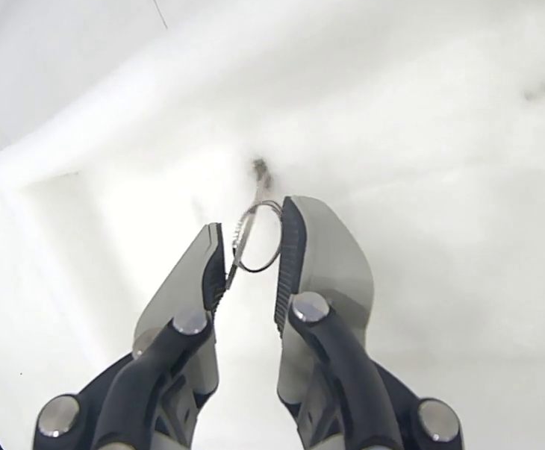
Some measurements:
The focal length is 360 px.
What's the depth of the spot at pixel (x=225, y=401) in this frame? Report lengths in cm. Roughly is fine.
Around 21 centimetres
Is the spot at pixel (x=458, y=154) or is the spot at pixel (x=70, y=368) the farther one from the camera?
The spot at pixel (x=70, y=368)
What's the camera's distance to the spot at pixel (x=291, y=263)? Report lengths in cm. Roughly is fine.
Around 10 centimetres
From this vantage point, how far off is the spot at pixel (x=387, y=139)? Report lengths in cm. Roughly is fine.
Around 12 centimetres
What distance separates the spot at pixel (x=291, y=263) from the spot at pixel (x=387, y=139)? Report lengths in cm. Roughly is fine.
Around 5 centimetres
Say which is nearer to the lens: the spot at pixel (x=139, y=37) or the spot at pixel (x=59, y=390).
The spot at pixel (x=59, y=390)
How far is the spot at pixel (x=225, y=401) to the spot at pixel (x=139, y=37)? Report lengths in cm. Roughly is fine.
Around 87 centimetres
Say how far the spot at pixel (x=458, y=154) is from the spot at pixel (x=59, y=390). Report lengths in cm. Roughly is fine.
Around 36 centimetres
